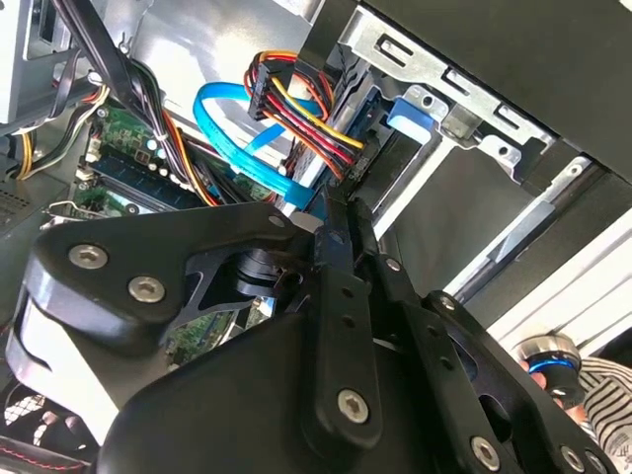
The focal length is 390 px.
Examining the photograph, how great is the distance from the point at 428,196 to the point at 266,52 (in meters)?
0.178

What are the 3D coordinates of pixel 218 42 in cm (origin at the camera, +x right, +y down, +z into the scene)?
(-7.0, -14.0, 28.4)

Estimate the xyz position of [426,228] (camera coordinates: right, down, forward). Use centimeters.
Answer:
(7.8, -0.4, 27.3)

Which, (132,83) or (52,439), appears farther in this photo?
(52,439)

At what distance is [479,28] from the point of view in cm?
11.5

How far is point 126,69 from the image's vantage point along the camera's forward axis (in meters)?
0.194

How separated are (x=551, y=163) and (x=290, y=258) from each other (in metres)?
0.102

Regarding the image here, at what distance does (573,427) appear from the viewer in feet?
0.292

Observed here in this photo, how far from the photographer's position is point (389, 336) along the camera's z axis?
103 millimetres

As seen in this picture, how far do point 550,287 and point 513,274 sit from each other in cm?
26.9

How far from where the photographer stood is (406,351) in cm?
9.2

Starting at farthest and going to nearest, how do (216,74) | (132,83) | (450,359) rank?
(216,74) > (132,83) > (450,359)

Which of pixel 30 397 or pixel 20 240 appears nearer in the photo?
pixel 20 240

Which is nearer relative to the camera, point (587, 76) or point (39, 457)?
point (587, 76)

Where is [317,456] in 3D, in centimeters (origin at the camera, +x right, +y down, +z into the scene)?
(0.0, 3.5, 6.1)

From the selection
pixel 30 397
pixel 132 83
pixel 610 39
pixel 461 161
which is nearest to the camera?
pixel 610 39

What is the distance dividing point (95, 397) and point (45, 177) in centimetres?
34.9

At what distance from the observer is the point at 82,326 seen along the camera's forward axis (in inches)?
2.68

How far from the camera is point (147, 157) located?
1.027 ft

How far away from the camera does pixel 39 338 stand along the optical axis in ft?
0.238

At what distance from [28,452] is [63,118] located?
0.264 metres

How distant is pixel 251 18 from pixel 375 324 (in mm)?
248

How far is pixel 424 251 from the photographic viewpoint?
0.263 metres
